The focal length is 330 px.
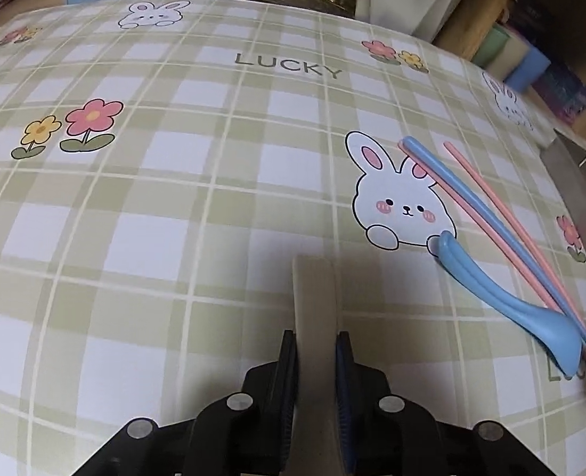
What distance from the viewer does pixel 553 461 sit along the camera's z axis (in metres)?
0.11

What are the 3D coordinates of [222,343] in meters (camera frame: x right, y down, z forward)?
(-0.028, 0.042, 0.124)

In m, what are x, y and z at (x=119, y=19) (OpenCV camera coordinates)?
(-0.191, -0.239, 0.260)

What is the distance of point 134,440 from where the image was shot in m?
0.06

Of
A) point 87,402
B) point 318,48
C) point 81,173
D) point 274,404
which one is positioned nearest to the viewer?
point 274,404

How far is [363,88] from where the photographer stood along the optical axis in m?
0.26

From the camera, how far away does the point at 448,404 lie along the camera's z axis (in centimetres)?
12.7

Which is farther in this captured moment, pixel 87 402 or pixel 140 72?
pixel 140 72

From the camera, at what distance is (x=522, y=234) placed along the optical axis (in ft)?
0.67

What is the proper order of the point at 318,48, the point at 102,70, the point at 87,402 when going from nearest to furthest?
the point at 87,402 → the point at 102,70 → the point at 318,48

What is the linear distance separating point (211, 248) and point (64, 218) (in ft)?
0.26

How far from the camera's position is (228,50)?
24.6 cm

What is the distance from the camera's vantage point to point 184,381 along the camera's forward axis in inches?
4.43

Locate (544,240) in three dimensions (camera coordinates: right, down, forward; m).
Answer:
(0.207, -0.001, 0.212)

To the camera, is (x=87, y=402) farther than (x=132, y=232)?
No

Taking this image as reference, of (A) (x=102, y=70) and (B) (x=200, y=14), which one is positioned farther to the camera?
(B) (x=200, y=14)

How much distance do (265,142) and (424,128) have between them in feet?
0.46

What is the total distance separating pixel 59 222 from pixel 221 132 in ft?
0.35

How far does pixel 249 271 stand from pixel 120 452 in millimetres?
97

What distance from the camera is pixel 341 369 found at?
9.5cm

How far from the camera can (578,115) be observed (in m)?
0.49

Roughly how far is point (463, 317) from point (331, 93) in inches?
7.34

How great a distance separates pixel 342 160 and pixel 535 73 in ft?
1.75
